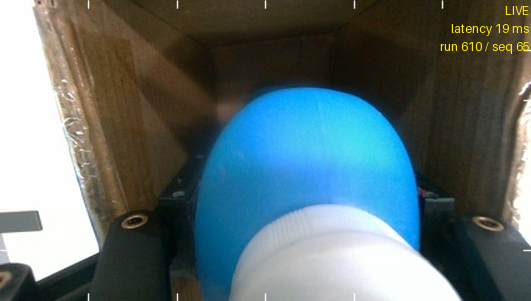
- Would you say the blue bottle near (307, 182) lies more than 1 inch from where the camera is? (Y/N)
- Y.
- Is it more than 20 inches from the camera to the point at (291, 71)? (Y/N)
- N.
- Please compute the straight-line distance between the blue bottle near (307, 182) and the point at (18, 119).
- Close to 11.3 inches.
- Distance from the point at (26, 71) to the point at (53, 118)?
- Roughly 1.7 inches in a straight line.
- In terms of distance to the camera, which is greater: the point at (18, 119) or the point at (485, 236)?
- My answer is the point at (18, 119).
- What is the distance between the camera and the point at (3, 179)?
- Close to 9.8 inches.
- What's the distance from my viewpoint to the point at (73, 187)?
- About 9.8 inches.
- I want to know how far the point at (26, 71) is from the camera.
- 8.9 inches from the camera.
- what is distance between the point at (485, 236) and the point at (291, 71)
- The distance is about 7.4 inches.
